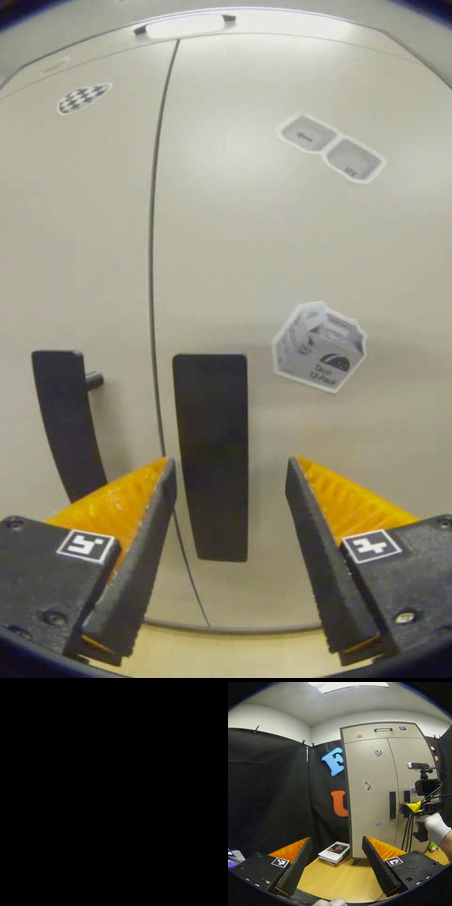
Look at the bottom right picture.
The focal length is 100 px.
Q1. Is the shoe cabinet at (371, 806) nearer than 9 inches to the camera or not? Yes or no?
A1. No.

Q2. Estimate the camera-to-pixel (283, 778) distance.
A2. About 31.4 inches.

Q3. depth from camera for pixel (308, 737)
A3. About 62.1 inches.

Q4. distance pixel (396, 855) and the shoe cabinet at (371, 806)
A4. About 15.9 inches.

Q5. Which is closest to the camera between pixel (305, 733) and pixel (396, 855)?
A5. Pixel (396, 855).

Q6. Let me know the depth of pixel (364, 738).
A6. About 18.3 inches.

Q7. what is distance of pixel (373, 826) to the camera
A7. About 18.6 inches.

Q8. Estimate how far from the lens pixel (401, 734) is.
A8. About 15.2 inches.

